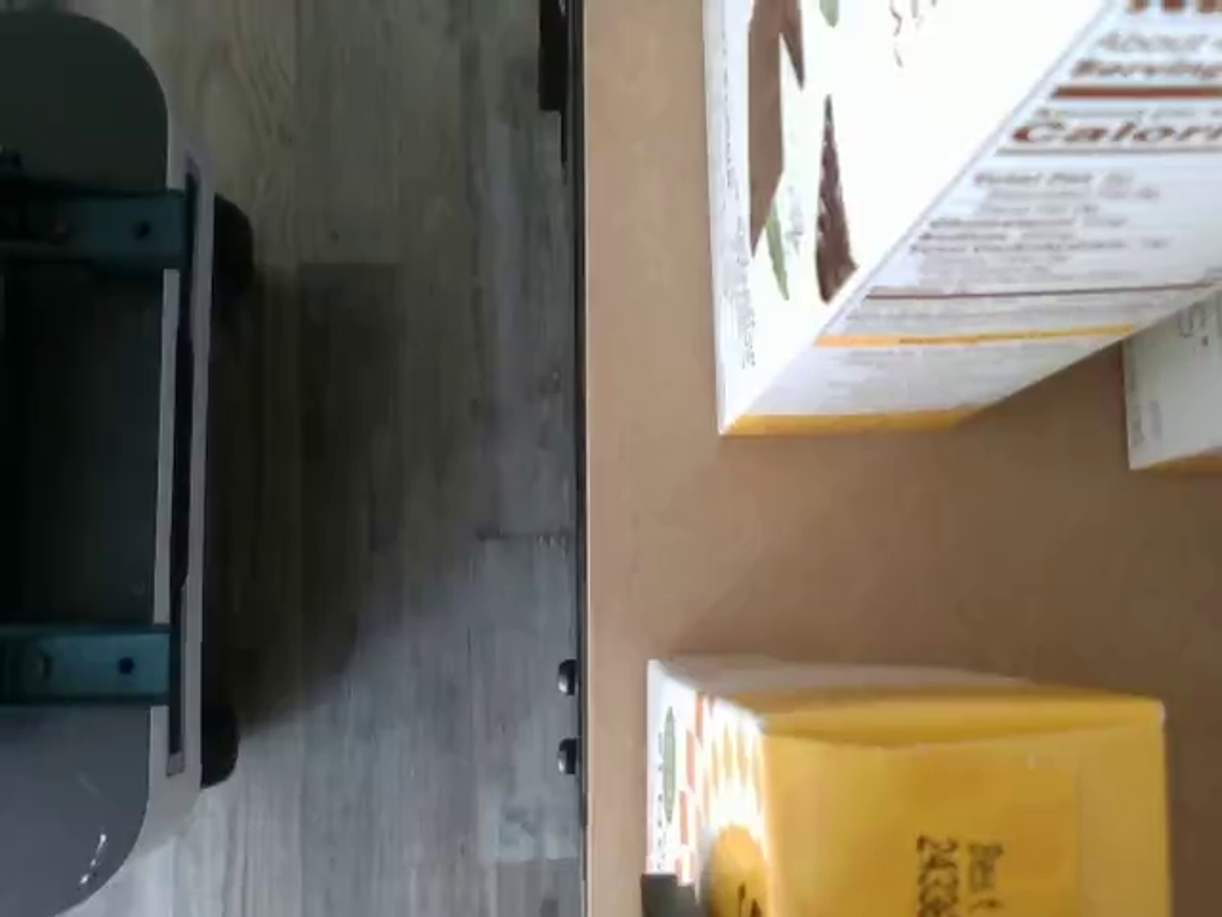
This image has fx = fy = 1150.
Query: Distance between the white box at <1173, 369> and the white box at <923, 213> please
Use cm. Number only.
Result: 15.5
